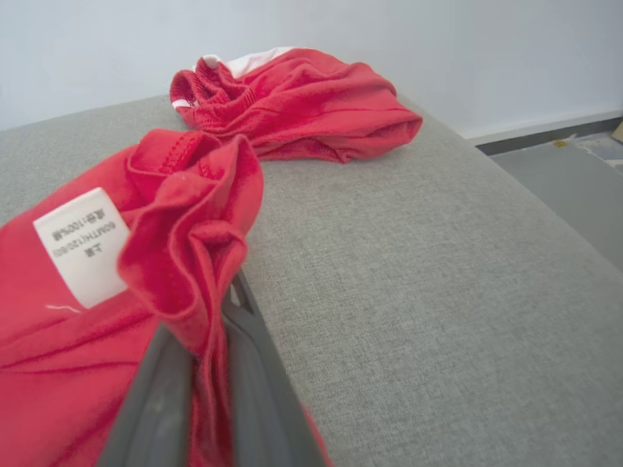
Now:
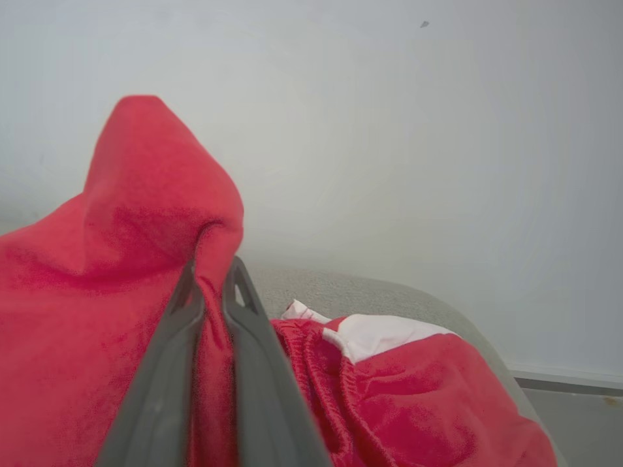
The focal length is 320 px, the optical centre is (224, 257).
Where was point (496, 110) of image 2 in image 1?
out of view
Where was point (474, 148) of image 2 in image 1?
out of view
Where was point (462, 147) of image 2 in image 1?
out of view
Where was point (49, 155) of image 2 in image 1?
out of view
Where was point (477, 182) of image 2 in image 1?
out of view
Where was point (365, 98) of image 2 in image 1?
out of view
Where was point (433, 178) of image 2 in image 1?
out of view
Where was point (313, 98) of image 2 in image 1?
out of view
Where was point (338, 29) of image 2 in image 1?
out of view
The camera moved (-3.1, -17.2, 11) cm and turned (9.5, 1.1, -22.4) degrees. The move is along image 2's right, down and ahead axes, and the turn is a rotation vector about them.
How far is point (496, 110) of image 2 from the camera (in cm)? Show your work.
Same point in image 1: out of view, so can't triangulate
Depth by eye ~ 33.2 cm
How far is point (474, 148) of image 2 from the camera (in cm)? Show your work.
Same point in image 1: out of view, so can't triangulate
Depth by eye ~ 35.7 cm
